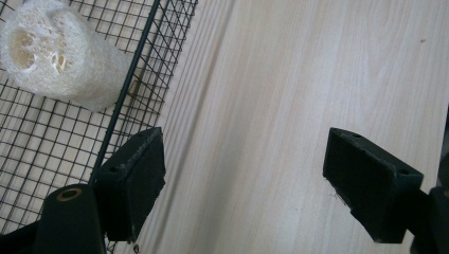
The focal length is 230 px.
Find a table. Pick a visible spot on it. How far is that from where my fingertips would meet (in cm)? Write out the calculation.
Where the fingertips would meet: pixel (244, 142), depth ≈ 11.4 cm
Table: pixel (295, 79), depth ≈ 21.7 cm
Ahead = object depth − fingertip depth = 21.7 − 11.4 = 10.3 cm
Right of the fingertips ≈ 5.8 cm
Down from the fingertips ≈ -5.2 cm
Straight-line distance = √(ahead² + right² + down²) = √(10.3² + 5.8² + (-5.2)²) = 12.9 cm
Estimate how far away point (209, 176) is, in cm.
20.8
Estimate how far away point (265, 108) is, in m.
0.214
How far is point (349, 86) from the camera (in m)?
0.214
